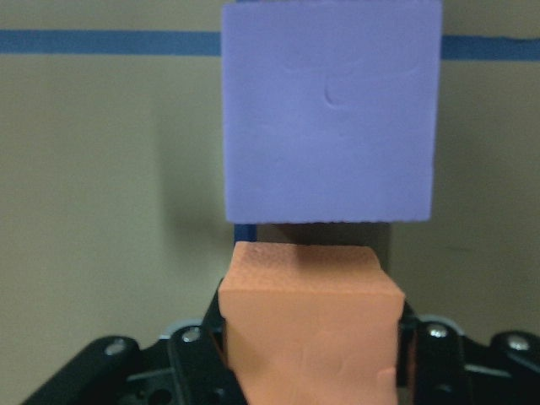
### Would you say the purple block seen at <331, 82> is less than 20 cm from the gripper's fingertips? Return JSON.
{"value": true}

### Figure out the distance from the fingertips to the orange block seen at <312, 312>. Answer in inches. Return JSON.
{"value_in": 1.7}

